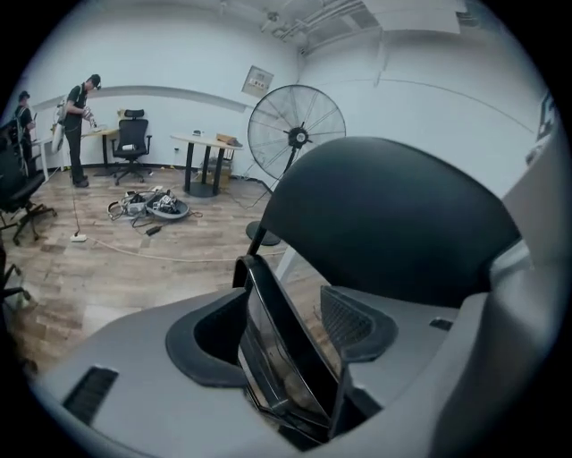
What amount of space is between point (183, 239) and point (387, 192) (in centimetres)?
138.6

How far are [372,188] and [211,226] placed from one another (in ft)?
4.84

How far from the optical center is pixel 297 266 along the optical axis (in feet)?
4.34

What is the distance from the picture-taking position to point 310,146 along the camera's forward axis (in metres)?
1.05

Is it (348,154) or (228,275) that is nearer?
(348,154)

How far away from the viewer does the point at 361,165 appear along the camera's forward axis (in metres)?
0.14

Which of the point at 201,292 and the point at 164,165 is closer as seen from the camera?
the point at 201,292

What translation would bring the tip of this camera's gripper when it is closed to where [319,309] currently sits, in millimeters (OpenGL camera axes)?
(284, -644, -874)

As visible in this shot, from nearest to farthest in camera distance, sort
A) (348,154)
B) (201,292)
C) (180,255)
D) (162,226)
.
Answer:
(348,154) < (201,292) < (180,255) < (162,226)

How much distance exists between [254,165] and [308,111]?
219.4 cm

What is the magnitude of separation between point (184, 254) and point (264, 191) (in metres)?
2.06

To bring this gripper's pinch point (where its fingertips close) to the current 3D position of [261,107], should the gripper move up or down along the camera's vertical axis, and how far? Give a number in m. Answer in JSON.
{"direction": "up", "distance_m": 0.916}

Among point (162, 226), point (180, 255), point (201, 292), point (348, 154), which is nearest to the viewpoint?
point (348, 154)

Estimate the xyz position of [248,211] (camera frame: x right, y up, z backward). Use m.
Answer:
(-0.504, 0.195, -1.840)

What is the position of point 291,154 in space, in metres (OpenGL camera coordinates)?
(0.069, 0.629, -1.107)

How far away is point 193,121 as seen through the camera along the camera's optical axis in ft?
5.95

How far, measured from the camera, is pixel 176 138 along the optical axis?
109.2cm

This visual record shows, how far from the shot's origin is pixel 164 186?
1573mm

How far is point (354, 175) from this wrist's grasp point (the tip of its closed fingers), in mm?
141

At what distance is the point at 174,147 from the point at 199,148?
49.5cm

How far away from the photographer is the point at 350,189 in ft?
0.49

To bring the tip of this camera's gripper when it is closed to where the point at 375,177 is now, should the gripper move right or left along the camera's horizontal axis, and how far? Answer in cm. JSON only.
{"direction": "right", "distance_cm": 9.4}

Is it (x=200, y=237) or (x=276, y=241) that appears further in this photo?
(x=276, y=241)

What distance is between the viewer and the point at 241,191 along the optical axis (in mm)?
2336

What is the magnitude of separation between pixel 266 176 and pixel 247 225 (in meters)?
1.76

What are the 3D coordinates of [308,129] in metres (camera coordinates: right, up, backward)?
(0.204, 0.793, -0.963)

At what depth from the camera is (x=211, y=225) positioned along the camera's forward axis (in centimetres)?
133.7
